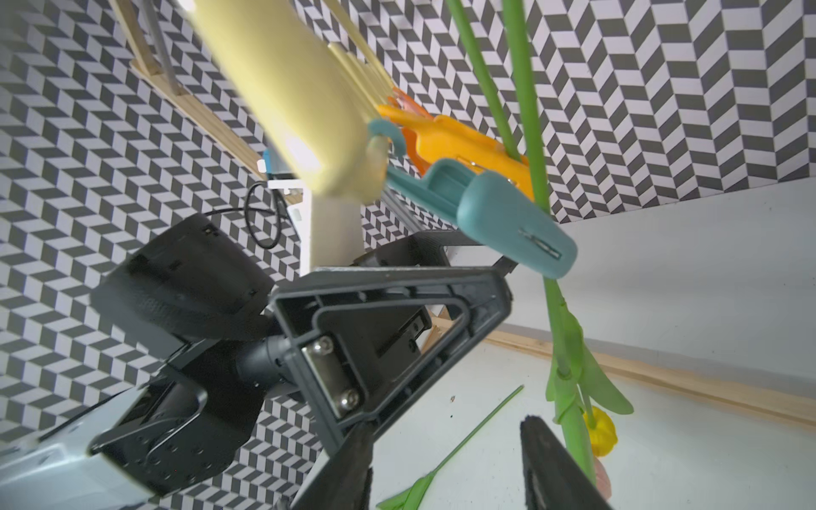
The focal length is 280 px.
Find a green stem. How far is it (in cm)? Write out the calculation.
Pixel: (519, 388)
Edge pixels: (431, 473), (522, 385)
Span in pixels = √((522 − 431)² + (473 − 385)²) = 127 px
Real span ≈ 17.7 cm
Distance from the camera = focal length × real span ÷ span in pixels = 280 × 17.7 ÷ 127 = 39.0 cm
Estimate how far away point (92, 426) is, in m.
0.180
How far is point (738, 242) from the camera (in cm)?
33.0
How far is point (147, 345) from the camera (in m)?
0.167
